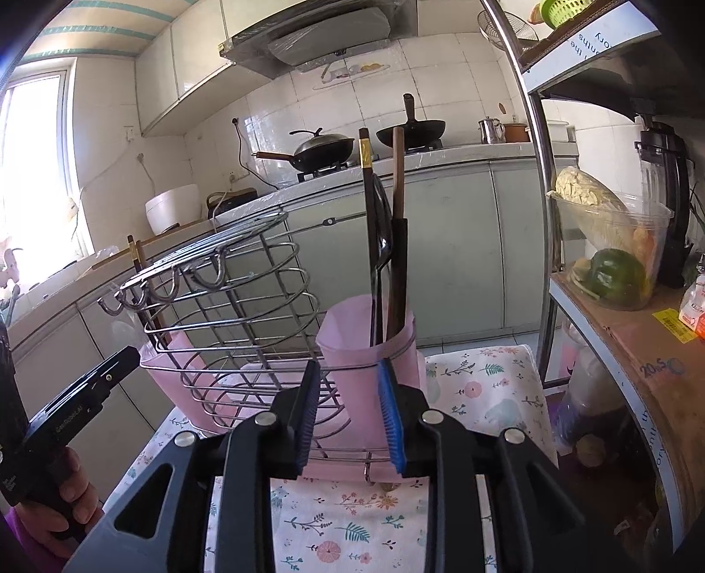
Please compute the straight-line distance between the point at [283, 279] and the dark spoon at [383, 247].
approximately 1.033 m
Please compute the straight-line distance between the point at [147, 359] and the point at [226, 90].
approximately 1.649 m
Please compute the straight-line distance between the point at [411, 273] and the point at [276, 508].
approximately 0.906 m
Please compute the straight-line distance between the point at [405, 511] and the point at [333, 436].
approximately 0.099 m
